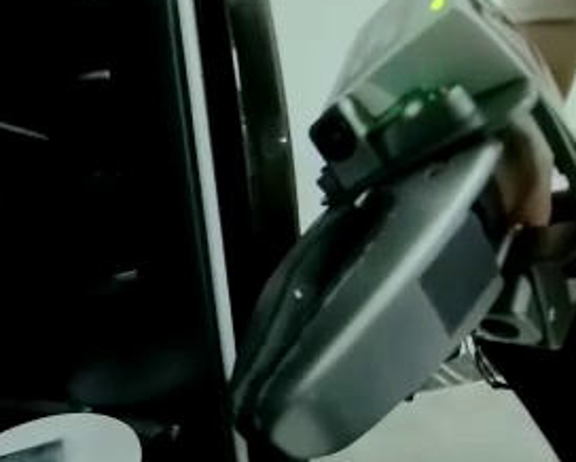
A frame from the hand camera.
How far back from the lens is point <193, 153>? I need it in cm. Approx. 20.9 cm.
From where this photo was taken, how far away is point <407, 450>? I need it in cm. Approx. 49.3 cm.
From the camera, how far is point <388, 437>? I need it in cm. Approx. 53.2 cm.
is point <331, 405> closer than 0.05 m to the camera No.
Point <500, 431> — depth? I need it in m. Approx. 0.534 m.
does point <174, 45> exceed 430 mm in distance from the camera No.
